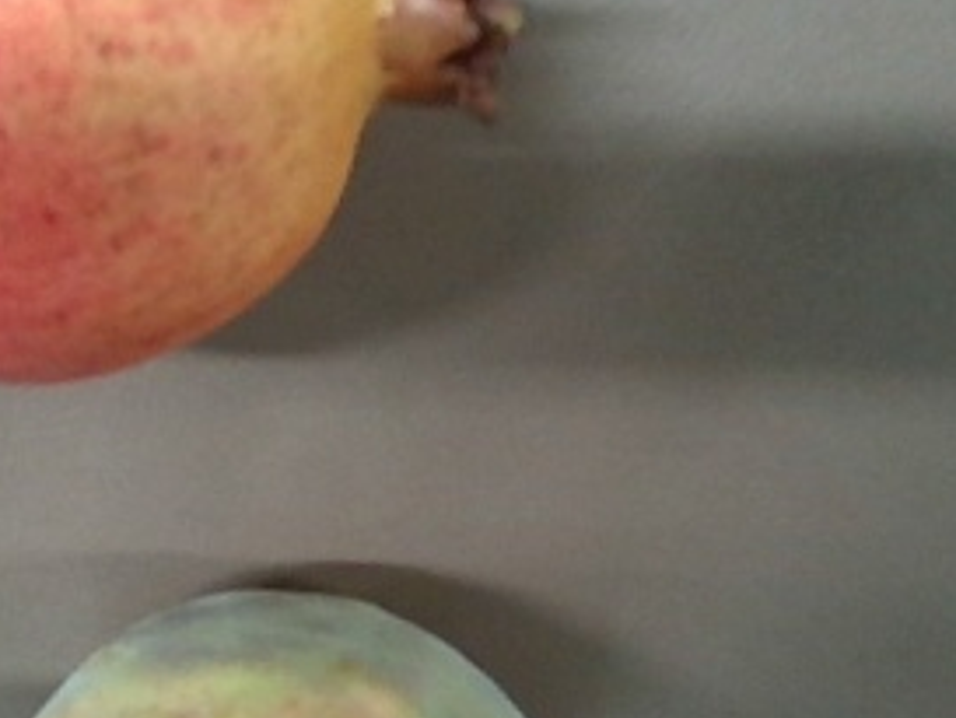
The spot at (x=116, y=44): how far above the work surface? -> 7.1cm
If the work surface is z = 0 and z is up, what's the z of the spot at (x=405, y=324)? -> 0.0cm
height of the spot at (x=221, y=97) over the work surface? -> 6.6cm
